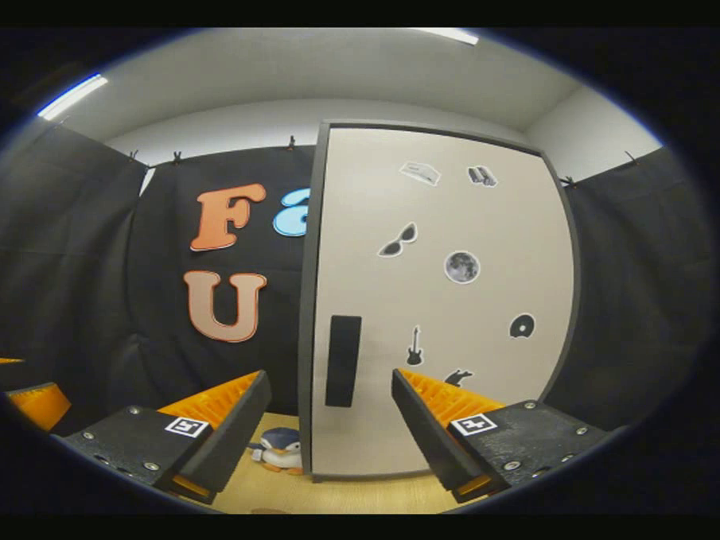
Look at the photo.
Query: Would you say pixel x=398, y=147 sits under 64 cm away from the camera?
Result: Yes
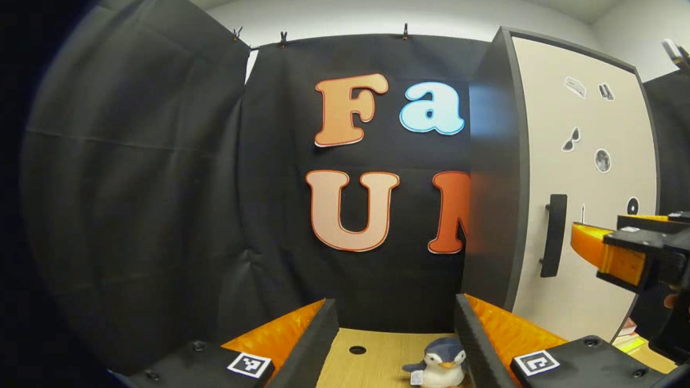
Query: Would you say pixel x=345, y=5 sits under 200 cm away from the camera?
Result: Yes
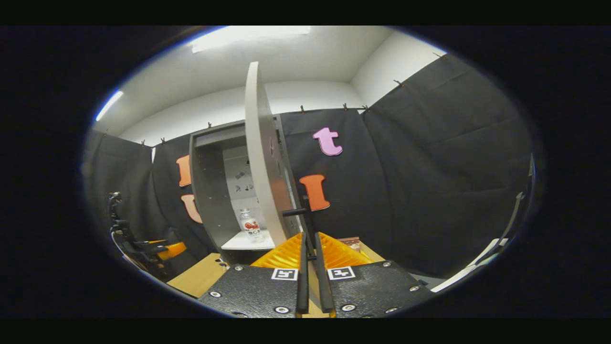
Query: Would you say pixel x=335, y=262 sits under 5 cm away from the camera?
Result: No
